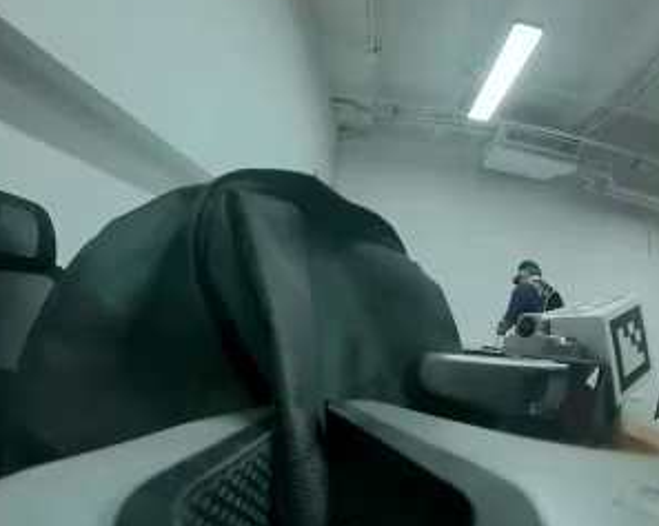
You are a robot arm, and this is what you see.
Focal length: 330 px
I'd like the distance from the camera to the surface at column 171, row 41. Answer in cm.
97 cm
By how much does the camera's distance to the surface at column 402, row 165 exceed its distance to the surface at column 200, row 7, in cm?
334 cm
Please compute the straight-line distance between the surface at column 402, row 165 and the surface at column 200, row 7. Answer in cm.
367 cm
